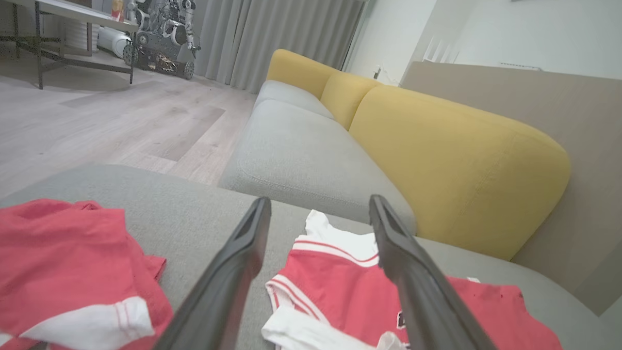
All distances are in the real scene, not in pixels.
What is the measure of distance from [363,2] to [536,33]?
8.677ft

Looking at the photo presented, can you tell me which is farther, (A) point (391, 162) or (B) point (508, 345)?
(A) point (391, 162)

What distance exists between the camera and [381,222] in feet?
0.295

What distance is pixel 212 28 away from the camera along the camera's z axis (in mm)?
3191

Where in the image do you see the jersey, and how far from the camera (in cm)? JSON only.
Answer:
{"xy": [339, 305], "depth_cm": 27.0}

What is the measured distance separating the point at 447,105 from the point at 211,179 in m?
1.018

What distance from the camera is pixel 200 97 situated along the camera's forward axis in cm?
239.9

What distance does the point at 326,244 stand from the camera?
0.324 meters

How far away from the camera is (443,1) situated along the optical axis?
1636 mm

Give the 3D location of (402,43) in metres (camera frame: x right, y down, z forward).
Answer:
(0.710, -1.019, 1.939)

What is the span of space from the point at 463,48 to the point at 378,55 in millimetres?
841

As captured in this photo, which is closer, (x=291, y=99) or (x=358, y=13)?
(x=291, y=99)

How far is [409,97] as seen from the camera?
1119mm

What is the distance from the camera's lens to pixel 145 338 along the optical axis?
0.544 feet

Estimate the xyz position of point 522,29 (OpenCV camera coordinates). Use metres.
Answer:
(1.106, -0.764, 1.253)

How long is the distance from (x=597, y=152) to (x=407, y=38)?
1591 millimetres

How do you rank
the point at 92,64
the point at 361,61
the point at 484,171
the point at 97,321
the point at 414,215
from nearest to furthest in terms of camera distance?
1. the point at 97,321
2. the point at 484,171
3. the point at 414,215
4. the point at 92,64
5. the point at 361,61

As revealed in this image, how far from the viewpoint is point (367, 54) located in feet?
8.660
